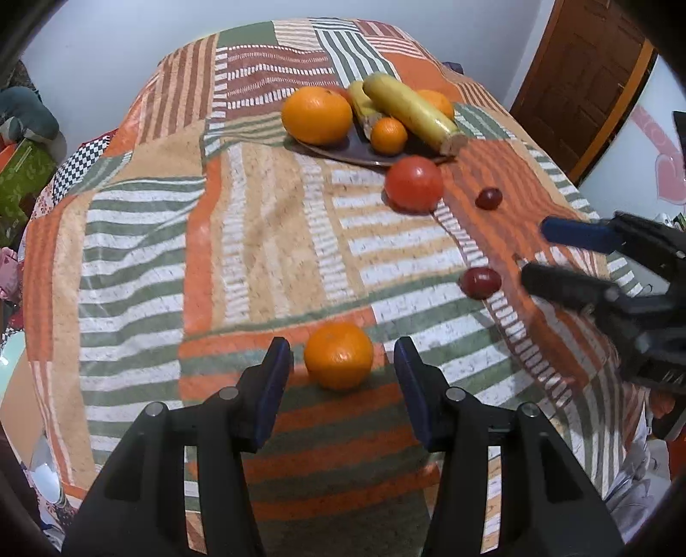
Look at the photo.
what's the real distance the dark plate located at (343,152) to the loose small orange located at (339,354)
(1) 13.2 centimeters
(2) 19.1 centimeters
2
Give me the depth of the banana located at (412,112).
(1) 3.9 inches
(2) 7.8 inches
2
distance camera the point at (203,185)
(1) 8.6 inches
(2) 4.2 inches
1
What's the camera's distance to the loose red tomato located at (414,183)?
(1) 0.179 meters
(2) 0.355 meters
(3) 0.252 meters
1
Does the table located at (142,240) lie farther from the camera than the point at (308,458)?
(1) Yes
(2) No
1
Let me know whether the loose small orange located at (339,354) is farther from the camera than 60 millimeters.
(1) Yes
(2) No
1
